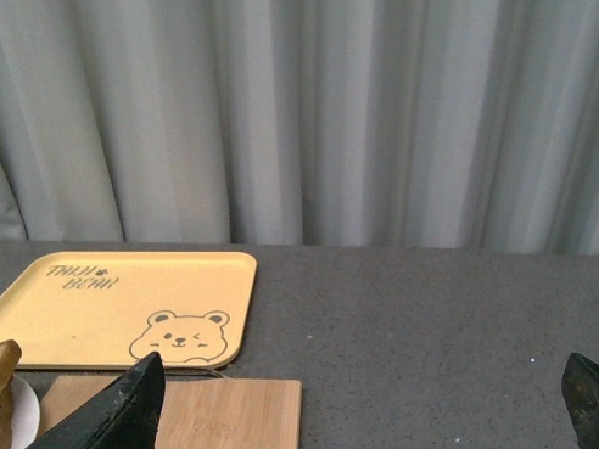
Tell me the distance from the camera to the spot at [225, 342].
A: 101.7 centimetres
B: 199.0 centimetres
C: 52.0 centimetres
D: 26.6 centimetres
C

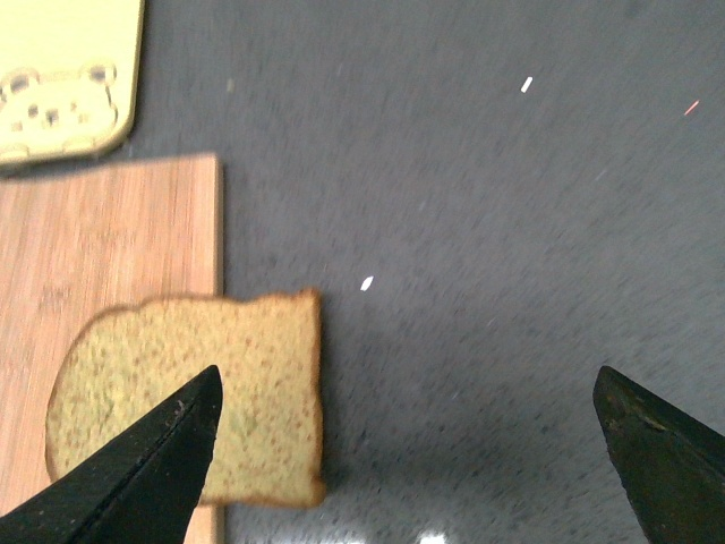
Tell me the distance from the camera to the spot at [676, 155].
A: 31.7 centimetres
B: 15.6 centimetres
A

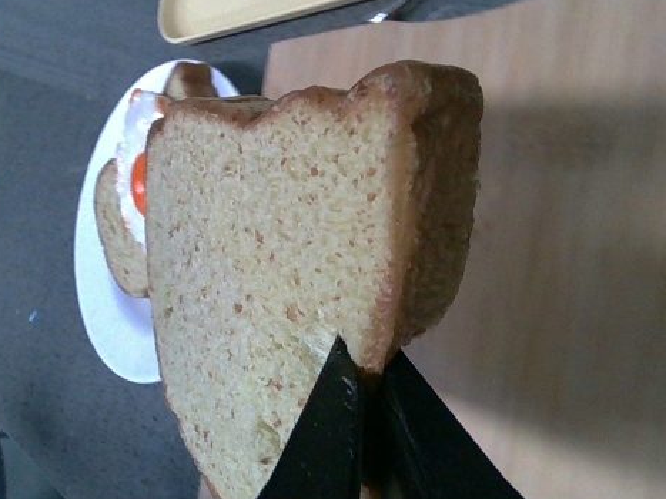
Tell me the distance from the camera to the spot at [618, 180].
A: 18.3 centimetres
B: 10.9 centimetres
A

